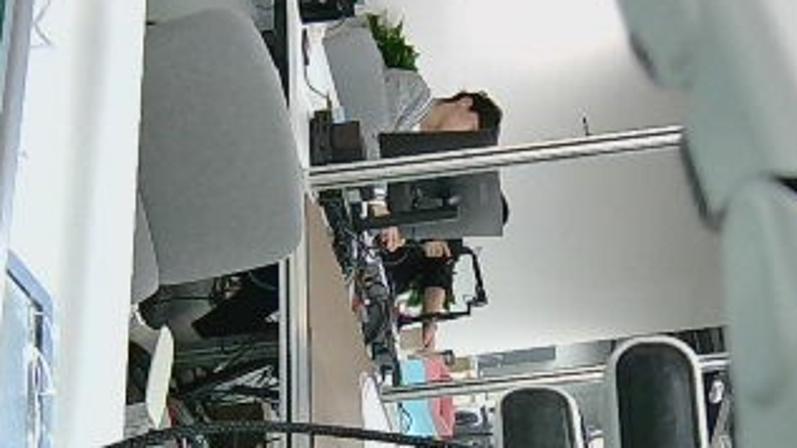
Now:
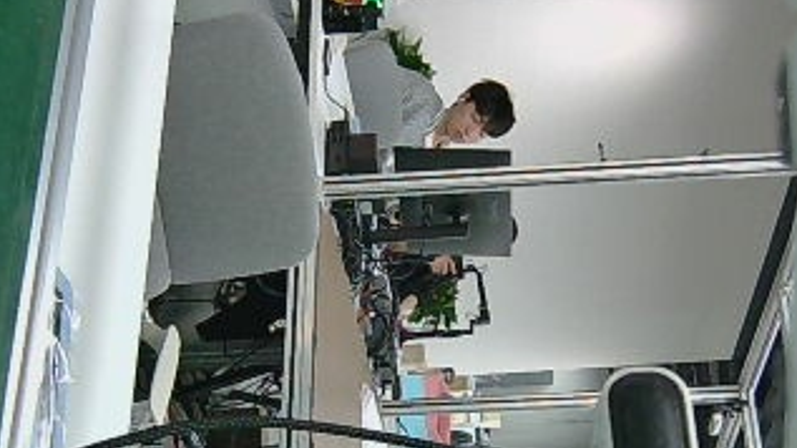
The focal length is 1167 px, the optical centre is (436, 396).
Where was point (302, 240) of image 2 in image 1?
[289, 234]
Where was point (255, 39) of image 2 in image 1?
[228, 35]
